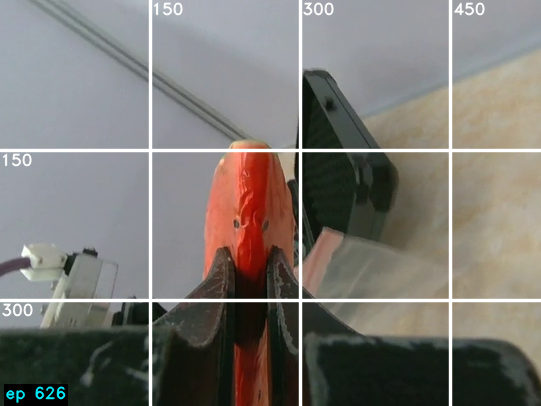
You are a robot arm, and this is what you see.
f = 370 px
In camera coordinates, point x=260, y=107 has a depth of 0.883 m.
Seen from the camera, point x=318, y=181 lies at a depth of 0.622 m.
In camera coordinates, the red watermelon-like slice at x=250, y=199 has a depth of 0.118 m.
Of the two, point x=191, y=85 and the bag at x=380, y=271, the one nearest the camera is the bag at x=380, y=271.
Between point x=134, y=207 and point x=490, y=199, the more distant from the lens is point x=134, y=207.
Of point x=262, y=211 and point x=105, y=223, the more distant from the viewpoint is point x=105, y=223.
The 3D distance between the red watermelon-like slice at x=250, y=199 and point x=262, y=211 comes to 0.005 m.
